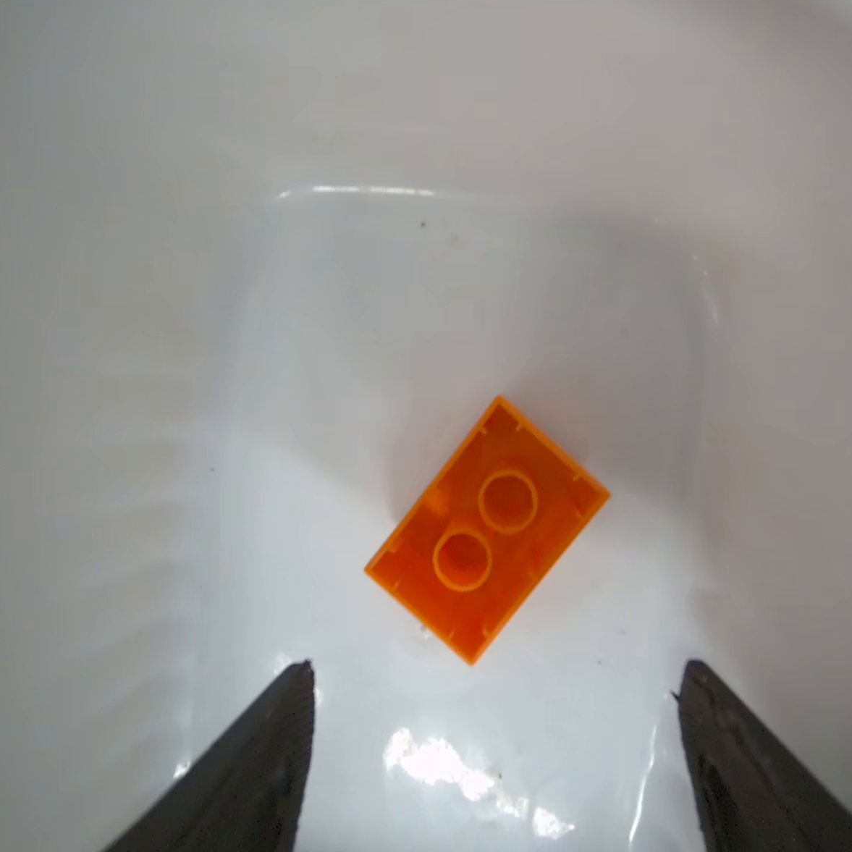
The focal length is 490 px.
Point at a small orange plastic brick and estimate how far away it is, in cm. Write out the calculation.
Location: (509, 503)
Opposite edges: (416, 615), (554, 445)
Span in the image = sqrt((554 - 416)^2 + (615 - 445)^2) = 219 px
True span: about 4.9 cm
Depth = focal length * true span / span in the image = 490 * 4.9 / 219 = 11.0 cm
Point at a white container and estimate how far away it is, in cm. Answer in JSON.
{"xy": [229, 226], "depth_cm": 12.6}
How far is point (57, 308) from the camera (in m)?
0.095
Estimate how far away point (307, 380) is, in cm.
13.1
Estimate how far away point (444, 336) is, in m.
0.126
